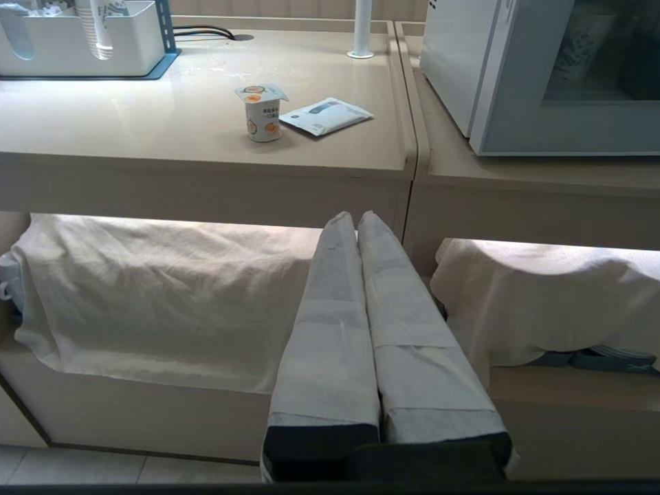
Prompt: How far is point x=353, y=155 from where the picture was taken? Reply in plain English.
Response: Looks like 59.1 centimetres.

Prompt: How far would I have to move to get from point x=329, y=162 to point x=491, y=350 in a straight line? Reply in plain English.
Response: My estimate is 54.9 centimetres.

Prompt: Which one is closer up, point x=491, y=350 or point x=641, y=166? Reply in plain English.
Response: Point x=641, y=166, it seems.

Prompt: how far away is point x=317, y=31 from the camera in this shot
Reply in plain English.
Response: It's about 108.7 centimetres away.

